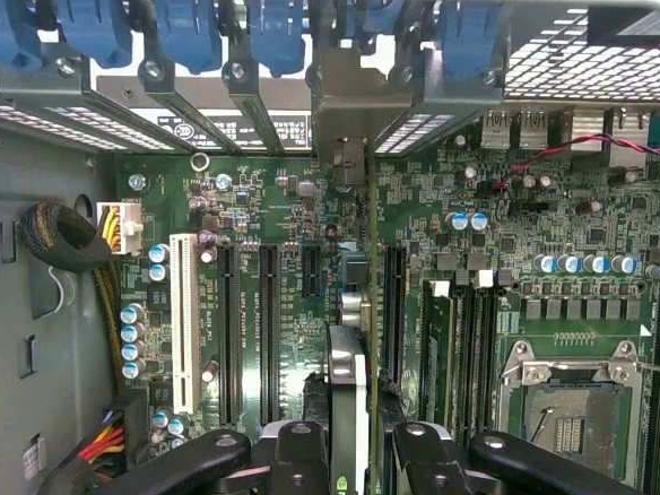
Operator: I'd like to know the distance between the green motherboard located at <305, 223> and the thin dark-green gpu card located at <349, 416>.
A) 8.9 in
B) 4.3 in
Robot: B
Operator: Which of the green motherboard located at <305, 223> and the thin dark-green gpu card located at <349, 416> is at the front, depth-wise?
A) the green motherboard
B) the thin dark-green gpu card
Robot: B
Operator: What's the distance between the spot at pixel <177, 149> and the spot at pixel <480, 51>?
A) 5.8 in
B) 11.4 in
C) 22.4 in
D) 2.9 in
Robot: A
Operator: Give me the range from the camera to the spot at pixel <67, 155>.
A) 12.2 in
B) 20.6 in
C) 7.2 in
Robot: C
